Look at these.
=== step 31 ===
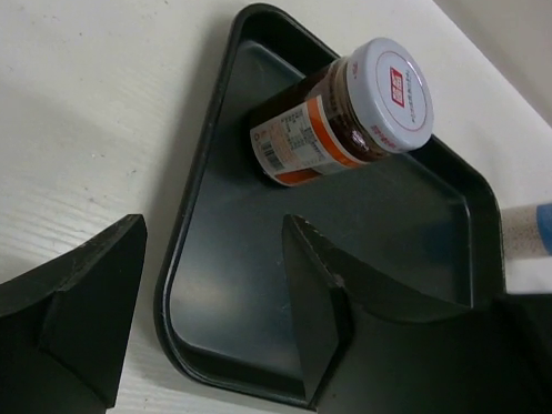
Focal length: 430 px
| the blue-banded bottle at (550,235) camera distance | 42.9 cm |
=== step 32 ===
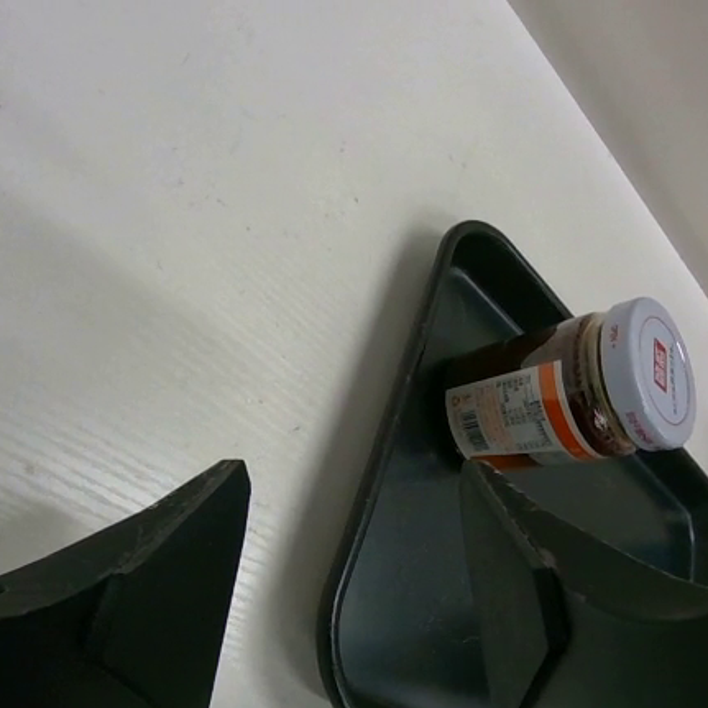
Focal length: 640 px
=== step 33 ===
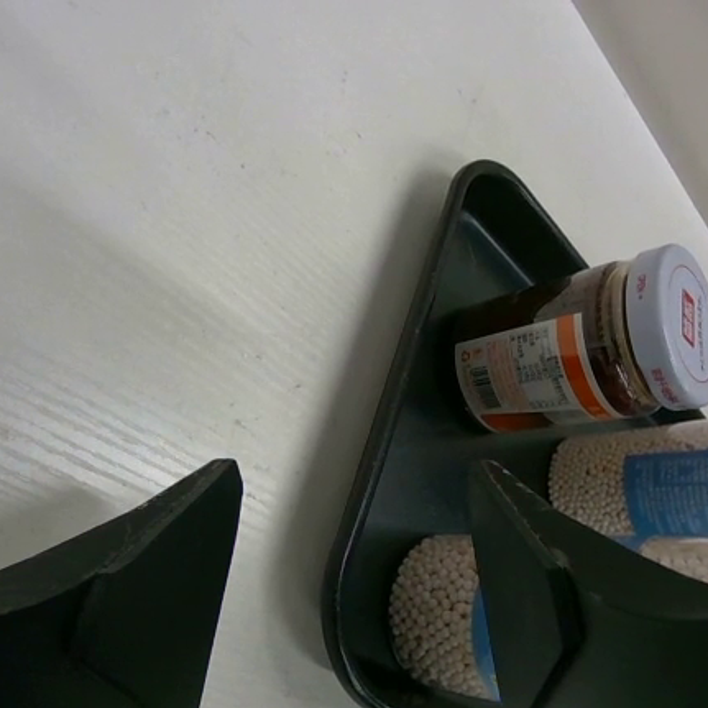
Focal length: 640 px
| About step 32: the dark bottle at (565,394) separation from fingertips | 13.1 cm |
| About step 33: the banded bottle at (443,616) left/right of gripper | right |
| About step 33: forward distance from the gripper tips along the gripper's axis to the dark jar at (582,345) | 8.3 cm |
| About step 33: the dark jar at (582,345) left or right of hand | right |
